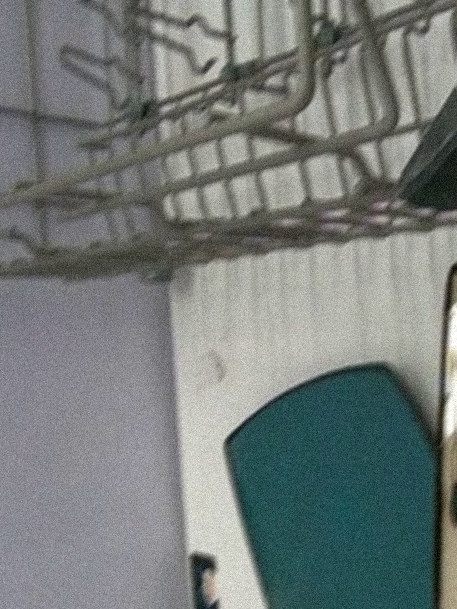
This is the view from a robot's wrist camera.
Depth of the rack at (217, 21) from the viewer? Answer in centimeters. 58.8 cm
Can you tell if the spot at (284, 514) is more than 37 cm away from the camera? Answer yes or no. yes
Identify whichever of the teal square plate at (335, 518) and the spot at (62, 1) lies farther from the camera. the spot at (62, 1)
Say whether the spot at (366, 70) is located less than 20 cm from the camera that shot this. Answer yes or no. no
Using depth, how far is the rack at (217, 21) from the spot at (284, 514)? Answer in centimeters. 34.4 cm
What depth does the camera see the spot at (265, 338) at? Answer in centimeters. 57.1 cm
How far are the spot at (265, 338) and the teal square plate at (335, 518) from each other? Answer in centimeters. 14.0 cm
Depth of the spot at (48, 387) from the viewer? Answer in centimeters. 60.1 cm
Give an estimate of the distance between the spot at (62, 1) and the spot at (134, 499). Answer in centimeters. 37.7 cm
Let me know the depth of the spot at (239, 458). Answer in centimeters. 56.5 cm
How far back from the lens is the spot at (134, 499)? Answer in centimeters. 63.4 cm
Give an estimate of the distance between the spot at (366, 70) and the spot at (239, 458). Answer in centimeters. 26.9 cm
